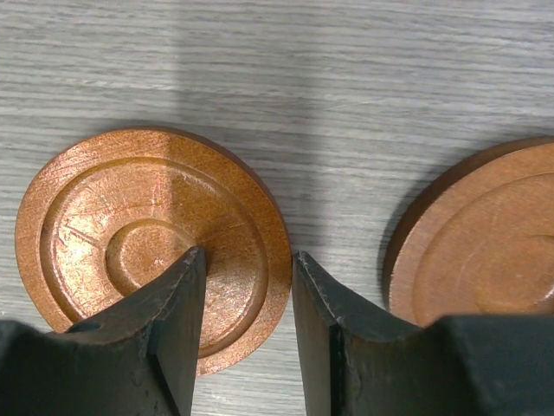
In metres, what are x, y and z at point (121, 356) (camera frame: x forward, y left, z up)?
(0.052, 0.022, -0.021)

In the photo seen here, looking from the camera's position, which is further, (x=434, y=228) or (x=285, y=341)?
(x=285, y=341)

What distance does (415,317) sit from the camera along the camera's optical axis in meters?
0.155

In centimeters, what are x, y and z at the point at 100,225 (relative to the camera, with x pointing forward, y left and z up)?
(13.7, 6.7, -0.7)

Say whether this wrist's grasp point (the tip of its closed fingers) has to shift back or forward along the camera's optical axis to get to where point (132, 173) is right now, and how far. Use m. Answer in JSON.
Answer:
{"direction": "back", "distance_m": 0.018}

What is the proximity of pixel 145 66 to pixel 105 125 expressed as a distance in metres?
0.027

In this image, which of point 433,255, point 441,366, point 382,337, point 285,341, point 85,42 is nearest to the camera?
point 441,366

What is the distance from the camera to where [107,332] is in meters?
0.068

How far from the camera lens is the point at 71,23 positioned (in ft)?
0.403

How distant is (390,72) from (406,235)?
5.8cm

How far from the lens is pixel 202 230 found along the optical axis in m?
0.138

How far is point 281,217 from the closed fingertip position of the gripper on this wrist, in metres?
0.022

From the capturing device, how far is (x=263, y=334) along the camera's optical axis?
151 mm

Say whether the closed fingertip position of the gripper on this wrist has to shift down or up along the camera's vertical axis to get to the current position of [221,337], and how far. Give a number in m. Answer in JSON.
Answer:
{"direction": "down", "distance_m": 0.033}

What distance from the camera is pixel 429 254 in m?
0.145

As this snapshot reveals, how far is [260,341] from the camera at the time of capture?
15.2cm

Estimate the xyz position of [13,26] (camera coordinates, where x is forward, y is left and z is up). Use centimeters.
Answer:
(12.3, 9.0, 6.2)

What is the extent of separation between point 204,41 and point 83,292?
0.107 metres

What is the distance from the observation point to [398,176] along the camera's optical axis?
0.467ft

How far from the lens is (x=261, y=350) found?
0.170 m

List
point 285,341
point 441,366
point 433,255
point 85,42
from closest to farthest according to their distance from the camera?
1. point 441,366
2. point 85,42
3. point 433,255
4. point 285,341

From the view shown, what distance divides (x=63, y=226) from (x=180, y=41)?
8.1 cm

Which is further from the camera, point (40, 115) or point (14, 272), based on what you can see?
point (14, 272)

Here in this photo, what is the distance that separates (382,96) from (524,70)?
0.048 meters

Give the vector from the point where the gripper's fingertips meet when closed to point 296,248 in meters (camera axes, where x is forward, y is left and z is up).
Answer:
(0.003, -0.019, 0.004)

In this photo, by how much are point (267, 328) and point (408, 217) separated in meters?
0.070
